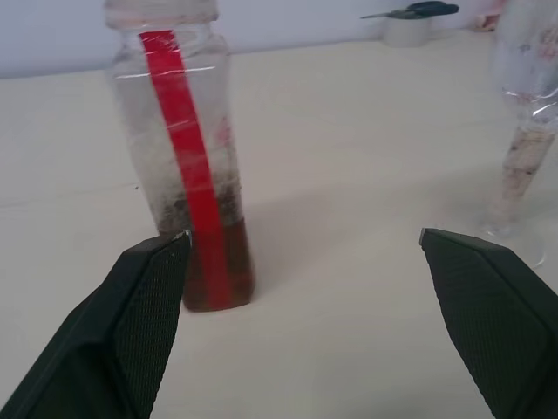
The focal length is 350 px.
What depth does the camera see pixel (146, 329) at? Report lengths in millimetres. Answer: 68 millimetres
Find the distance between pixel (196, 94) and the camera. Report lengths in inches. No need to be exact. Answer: 5 inches
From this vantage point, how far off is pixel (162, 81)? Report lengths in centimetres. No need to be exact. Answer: 13 centimetres
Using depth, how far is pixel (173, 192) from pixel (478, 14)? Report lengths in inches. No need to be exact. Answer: 31 inches
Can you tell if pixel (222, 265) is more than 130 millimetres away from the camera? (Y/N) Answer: Y
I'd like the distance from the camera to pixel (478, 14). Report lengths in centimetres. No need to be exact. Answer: 67 centimetres
